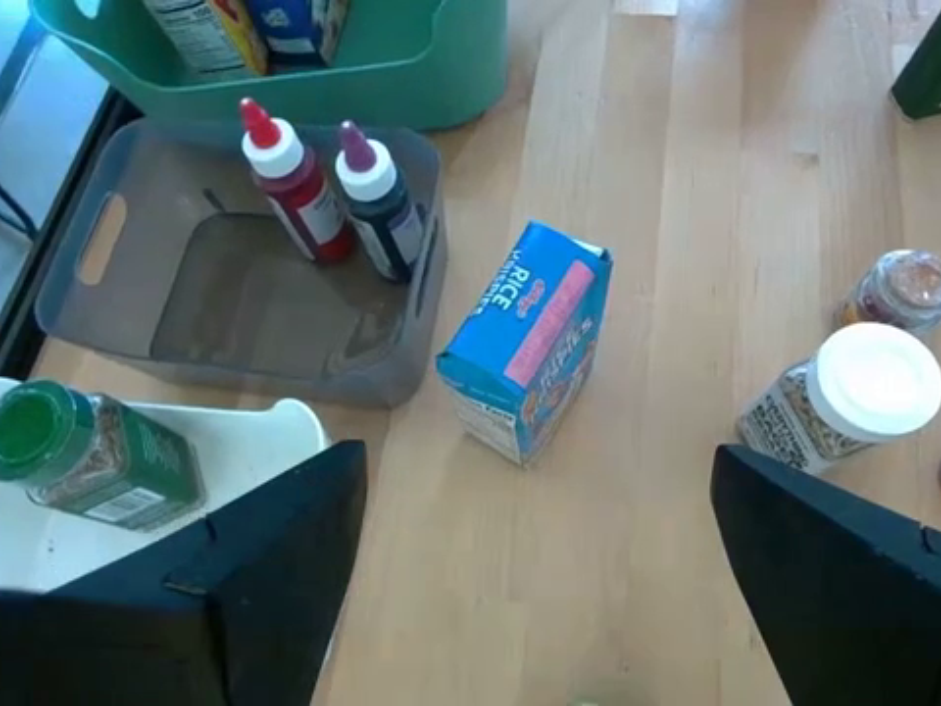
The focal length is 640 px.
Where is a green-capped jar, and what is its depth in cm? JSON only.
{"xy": [93, 450], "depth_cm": 27.3}
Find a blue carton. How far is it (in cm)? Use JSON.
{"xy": [524, 338], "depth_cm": 23.7}
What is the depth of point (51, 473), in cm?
26.2
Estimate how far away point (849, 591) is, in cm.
7.2
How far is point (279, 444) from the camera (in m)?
0.360
